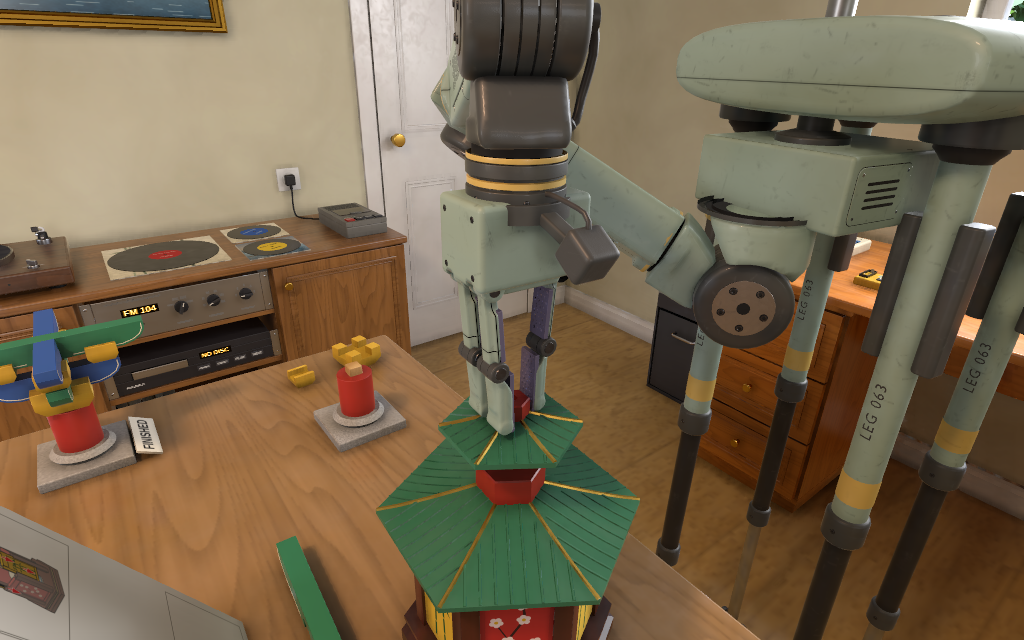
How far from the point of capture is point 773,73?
615mm

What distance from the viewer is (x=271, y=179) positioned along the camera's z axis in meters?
2.117

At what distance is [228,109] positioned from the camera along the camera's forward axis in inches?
76.96

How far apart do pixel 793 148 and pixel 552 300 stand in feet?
1.238

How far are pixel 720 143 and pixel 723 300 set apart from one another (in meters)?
0.193

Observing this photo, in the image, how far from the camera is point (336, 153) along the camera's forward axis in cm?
223.0

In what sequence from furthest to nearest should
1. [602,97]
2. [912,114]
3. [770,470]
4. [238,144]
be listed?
[602,97] > [238,144] > [770,470] > [912,114]

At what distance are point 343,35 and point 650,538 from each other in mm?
2036

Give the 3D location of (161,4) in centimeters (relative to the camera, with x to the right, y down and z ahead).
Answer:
(-107.6, -96.8, 173.7)

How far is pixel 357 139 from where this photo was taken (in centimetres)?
226.1

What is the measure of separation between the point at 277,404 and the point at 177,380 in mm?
1058

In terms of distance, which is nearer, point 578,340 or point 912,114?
point 912,114

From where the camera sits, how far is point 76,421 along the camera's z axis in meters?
0.701

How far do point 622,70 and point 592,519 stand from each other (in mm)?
2549

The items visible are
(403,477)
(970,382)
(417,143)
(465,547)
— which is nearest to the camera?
(465,547)

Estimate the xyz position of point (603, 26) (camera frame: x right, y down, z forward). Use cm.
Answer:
(42.3, -135.6, 261.5)

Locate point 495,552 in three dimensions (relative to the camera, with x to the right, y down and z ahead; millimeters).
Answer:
(-12, 167, 406)

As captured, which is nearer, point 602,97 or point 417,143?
point 417,143

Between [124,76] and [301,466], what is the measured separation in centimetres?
167.1

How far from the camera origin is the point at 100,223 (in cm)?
184.5

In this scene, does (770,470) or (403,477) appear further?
(770,470)

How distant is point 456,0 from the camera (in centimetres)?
30.7

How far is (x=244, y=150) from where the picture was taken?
2028 mm
